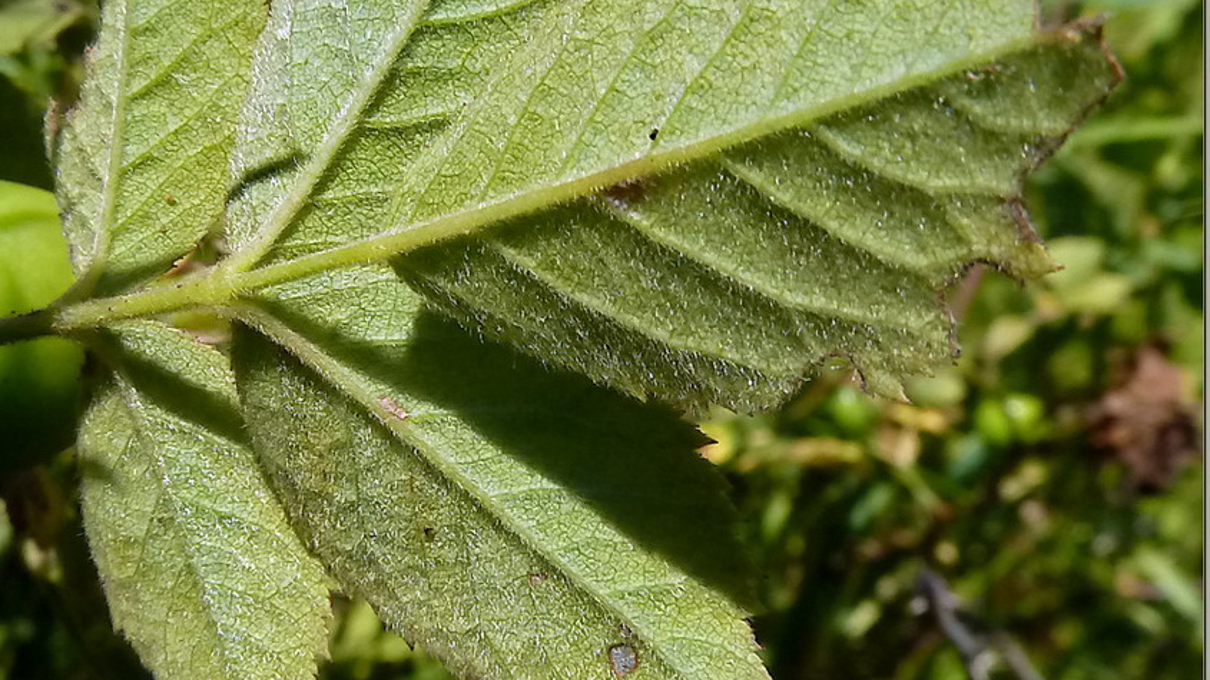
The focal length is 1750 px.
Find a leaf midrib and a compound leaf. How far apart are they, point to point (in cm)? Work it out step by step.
Leaf midrib: pixel (506, 212), depth ≈ 7.1 cm
Compound leaf: pixel (652, 98), depth ≈ 7.0 cm
Difference in the image plane ≈ 0.7 cm
Depth difference = 7.1 − 7.0 = 0.1 cm
Total distance = √(difference in the image plane² + depth difference²) = √(0.7² + 0.1²) = 0.7 cm
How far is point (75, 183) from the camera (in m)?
0.082
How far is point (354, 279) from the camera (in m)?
0.077
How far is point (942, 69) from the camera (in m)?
0.067
